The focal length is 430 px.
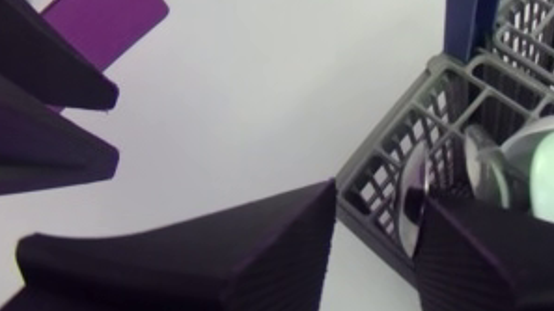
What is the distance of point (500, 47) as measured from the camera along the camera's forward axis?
0.122 meters

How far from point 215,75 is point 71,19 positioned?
0.944ft

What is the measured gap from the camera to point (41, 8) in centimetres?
55.8

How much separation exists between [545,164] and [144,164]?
29.6 cm

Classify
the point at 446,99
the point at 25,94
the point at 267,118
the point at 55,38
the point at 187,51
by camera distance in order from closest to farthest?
the point at 25,94
the point at 446,99
the point at 55,38
the point at 267,118
the point at 187,51

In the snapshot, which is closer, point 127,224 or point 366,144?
point 366,144

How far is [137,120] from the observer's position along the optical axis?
0.355 m

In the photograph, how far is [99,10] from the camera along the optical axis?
1.539 ft

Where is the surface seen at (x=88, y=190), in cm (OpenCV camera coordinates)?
(-16.4, 3.6, 34.2)

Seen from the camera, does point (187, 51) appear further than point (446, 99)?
Yes

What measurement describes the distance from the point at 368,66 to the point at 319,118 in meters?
0.052

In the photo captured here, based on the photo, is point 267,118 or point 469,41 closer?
point 469,41

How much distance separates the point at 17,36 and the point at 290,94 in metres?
0.195

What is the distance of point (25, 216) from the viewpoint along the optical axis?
363mm

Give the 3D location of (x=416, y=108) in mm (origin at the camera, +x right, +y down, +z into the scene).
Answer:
(43, -14, 127)

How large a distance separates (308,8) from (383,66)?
0.309 ft

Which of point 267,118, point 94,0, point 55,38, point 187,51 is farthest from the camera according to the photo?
point 94,0

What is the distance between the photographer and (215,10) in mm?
382

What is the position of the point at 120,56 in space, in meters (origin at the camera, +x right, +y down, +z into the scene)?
(-0.164, -0.093, 0.408)

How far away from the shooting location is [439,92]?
133mm

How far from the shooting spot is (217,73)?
0.342 m

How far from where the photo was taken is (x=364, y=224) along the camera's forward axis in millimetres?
118

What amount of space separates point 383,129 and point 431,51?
17.9cm
